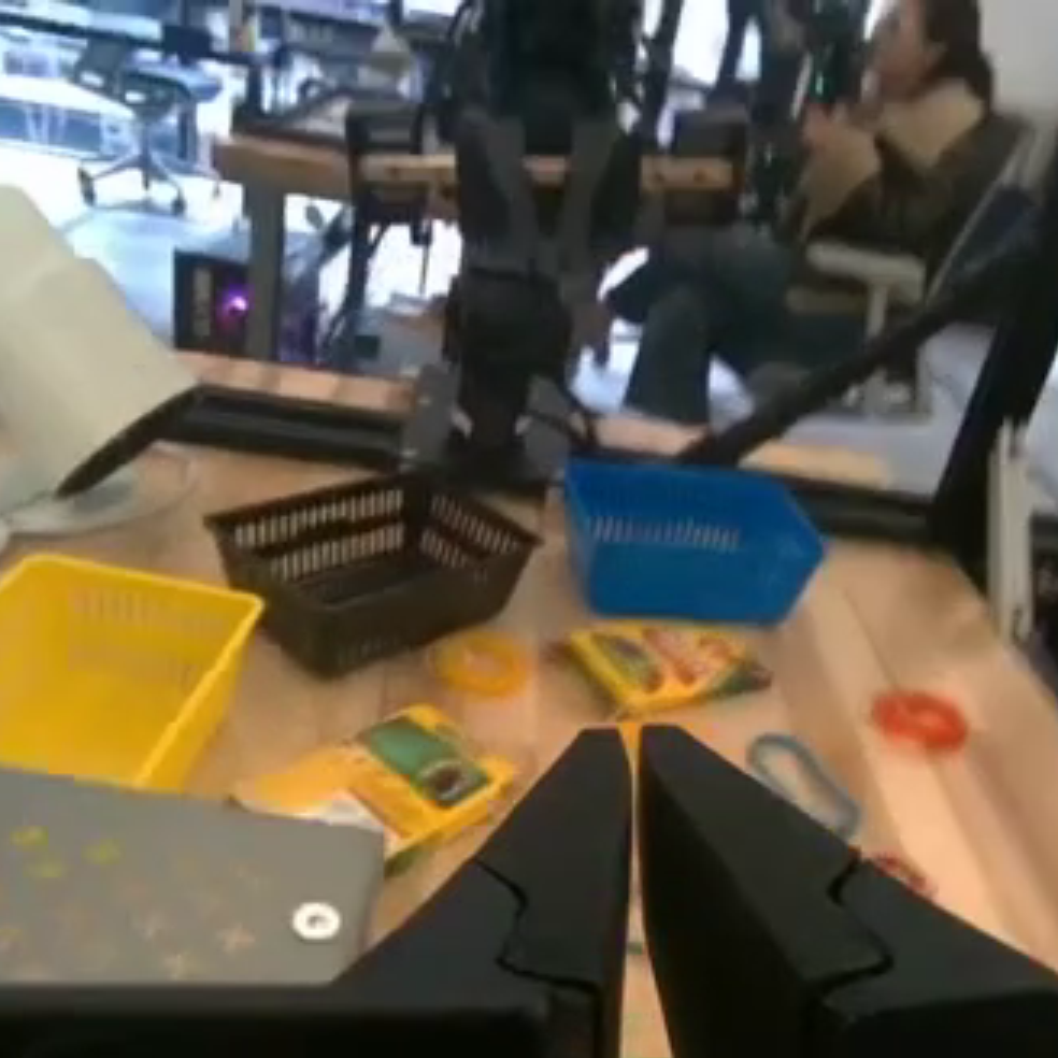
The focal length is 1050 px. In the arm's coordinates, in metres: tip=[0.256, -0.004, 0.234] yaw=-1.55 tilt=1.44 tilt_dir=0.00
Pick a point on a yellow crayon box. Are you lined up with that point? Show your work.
Yellow crayon box: at (404, 778)
Spot straight below the gripper: below the image
Offset right in the image ≈ -0.040 m
Offset up in the image ≈ 0.284 m
Image right, in the arm's axes = (cos(yaw), sin(yaw)) = (cos(-1.55), sin(-1.55)) = (0.021, -1.000)
Image up, in the arm's axes = (-sin(yaw), cos(yaw)) = (1.000, 0.021)
Move = offset right × image right + offset up × image up = -0.040 × (0.021, -1.000) + 0.284 × (1.000, 0.021) = (0.283, 0.046) m
Target = tip + move = (0.256, -0.004) + (0.283, 0.046) = (0.539, 0.042) m
Distance to move = √(0.283² + 0.046²) = 0.287 m
Lined up (within 0.02 m)? 0.287 ≥ 0.02, so no
